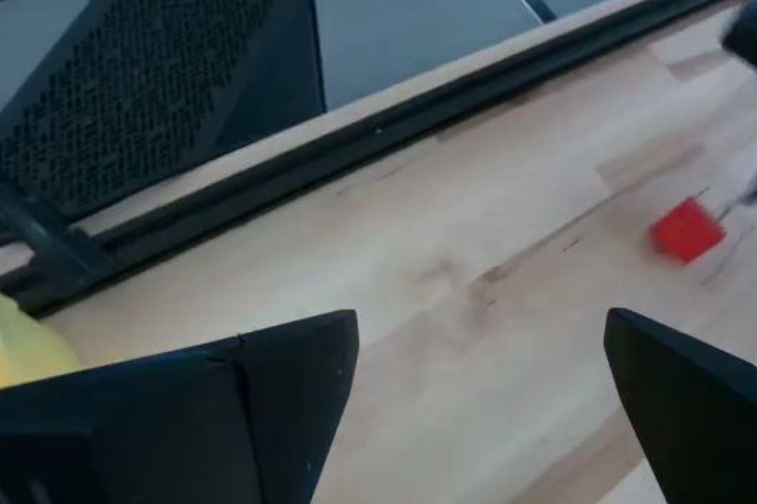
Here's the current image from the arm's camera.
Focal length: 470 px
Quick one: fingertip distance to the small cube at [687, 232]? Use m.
I'd put it at 0.215 m.
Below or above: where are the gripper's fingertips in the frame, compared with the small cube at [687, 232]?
The gripper's fingertips appear below the small cube at [687, 232] in the frame.
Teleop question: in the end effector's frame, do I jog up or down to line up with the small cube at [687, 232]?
Move down.
